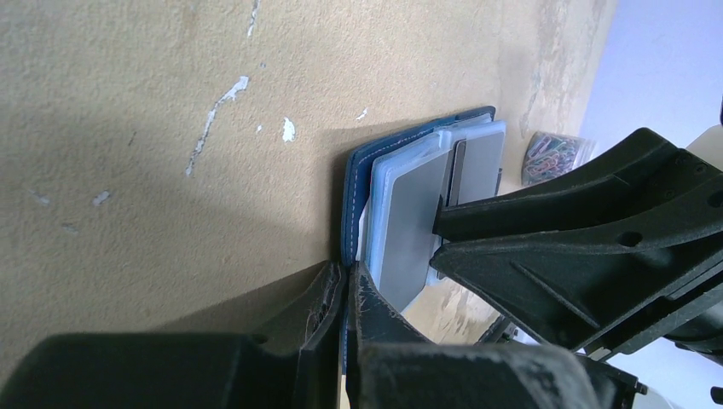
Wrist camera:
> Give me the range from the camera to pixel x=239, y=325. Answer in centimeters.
12.0
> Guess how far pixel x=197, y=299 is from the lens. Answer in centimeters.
10.4
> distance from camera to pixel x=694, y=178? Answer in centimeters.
15.8
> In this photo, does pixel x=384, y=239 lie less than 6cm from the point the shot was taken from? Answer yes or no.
no
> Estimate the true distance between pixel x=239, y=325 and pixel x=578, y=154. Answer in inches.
13.1
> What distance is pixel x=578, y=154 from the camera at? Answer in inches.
13.2
